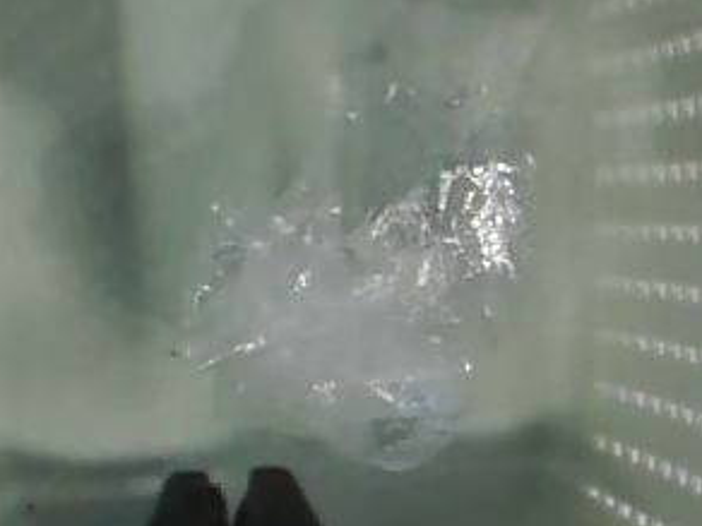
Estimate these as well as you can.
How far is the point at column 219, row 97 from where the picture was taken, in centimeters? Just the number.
23.6
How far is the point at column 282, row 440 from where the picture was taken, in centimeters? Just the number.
24.2
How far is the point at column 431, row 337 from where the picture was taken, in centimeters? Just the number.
24.4
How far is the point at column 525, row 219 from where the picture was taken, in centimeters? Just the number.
24.4
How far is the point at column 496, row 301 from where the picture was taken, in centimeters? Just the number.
24.5
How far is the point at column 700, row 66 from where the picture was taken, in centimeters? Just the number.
20.6
